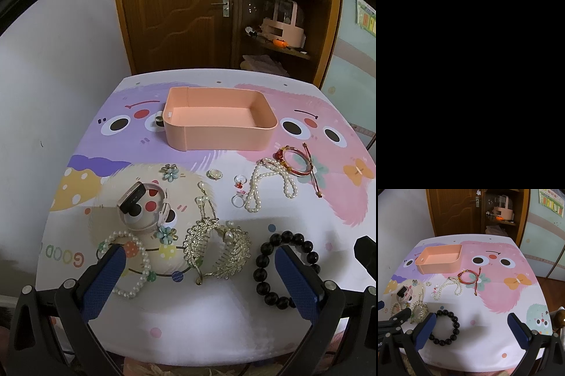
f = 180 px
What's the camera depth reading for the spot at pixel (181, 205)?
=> 22.3 cm
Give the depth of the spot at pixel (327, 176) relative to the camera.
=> 23.1 cm
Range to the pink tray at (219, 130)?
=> 23.6 cm
